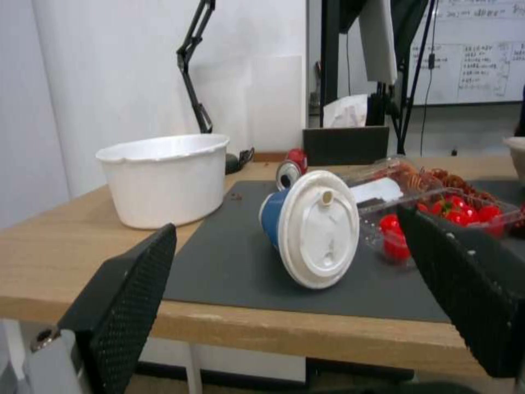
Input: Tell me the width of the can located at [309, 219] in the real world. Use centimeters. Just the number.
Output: 8.7
